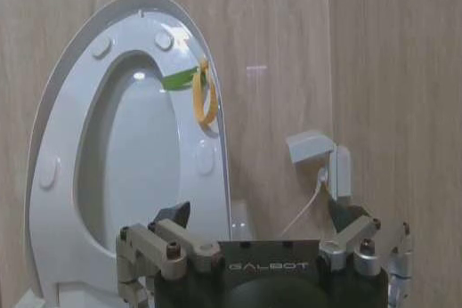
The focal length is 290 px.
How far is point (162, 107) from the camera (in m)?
0.589
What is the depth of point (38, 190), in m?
0.519
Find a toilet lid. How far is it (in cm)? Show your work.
Position in the image: (120, 150)
Opposite edges: (30, 153), (224, 140)
Span in the image = √((224 - 30)² + (153 - 140)²) = 194 px
True span ≈ 36.4 cm
Distance from the camera = focal length · true span / span in the image = 290 · 36.4 / 194 = 54.4 cm
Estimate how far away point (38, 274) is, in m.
0.533
